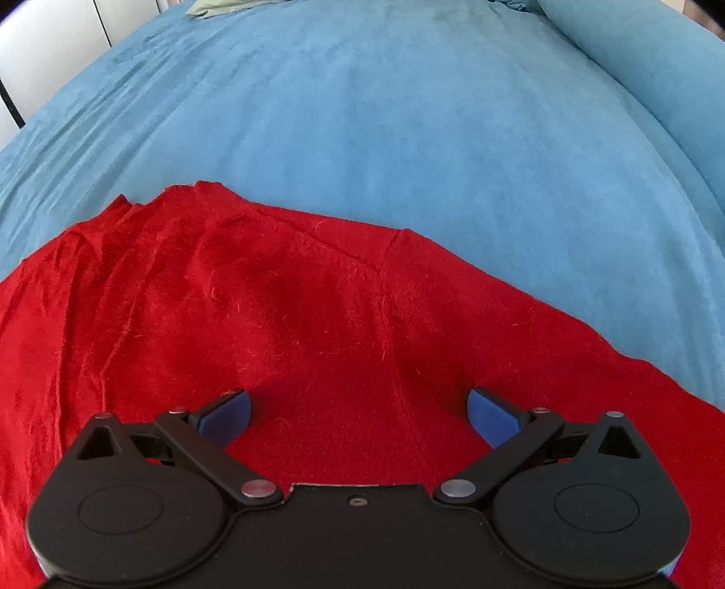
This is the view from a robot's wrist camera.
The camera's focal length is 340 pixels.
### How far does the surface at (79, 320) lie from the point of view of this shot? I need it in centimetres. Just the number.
16.2

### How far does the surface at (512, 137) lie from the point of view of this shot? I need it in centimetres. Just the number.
20.4

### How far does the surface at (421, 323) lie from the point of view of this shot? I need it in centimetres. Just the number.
14.3

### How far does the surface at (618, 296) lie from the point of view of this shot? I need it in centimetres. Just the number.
14.1

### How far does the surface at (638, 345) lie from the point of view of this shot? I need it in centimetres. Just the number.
12.8

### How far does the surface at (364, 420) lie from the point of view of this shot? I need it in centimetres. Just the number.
13.0

